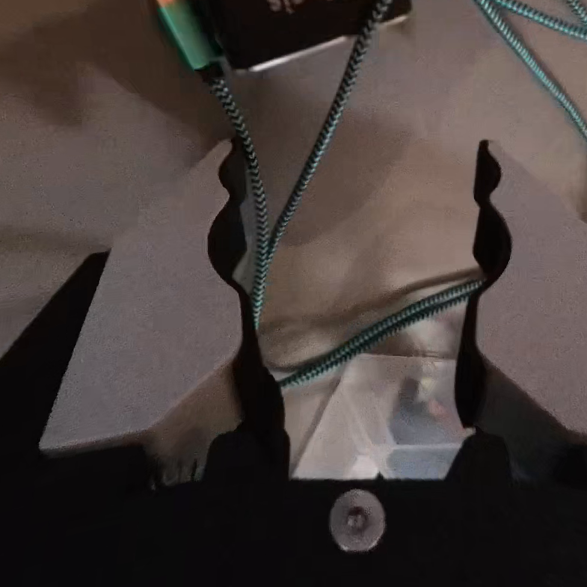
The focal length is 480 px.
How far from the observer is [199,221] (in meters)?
0.102

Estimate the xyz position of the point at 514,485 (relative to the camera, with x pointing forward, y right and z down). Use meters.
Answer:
(0.056, 0.025, 0.020)

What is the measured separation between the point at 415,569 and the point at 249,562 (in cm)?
1.6

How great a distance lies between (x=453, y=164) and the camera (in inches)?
6.76

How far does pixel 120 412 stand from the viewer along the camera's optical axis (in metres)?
0.074

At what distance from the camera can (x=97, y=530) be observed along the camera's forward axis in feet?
0.196

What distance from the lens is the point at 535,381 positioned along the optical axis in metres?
0.068

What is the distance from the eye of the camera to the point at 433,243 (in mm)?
195

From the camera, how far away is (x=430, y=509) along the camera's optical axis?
56mm

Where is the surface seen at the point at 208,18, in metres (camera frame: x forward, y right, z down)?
(0.119, -0.022, -0.073)

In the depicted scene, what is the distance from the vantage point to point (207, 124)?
0.473 feet

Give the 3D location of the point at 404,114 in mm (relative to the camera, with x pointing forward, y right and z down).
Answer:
(154, 38, -62)

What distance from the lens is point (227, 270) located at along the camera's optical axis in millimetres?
110
